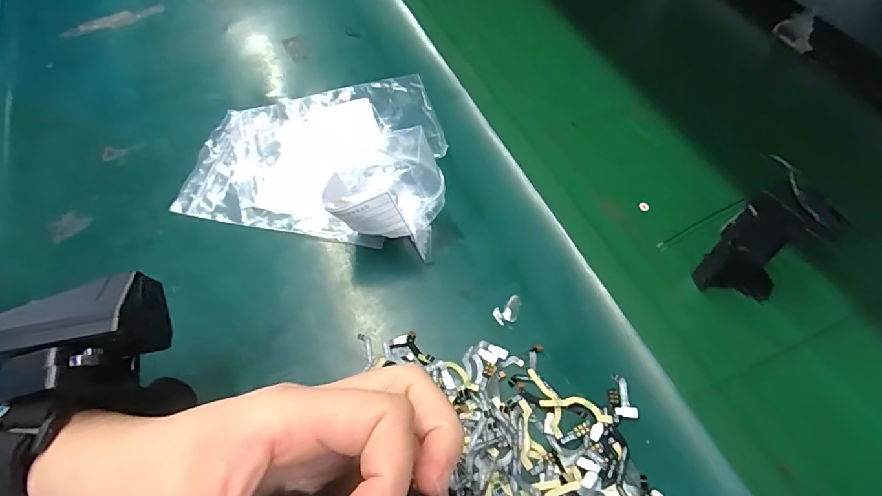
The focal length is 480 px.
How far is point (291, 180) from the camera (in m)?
0.31
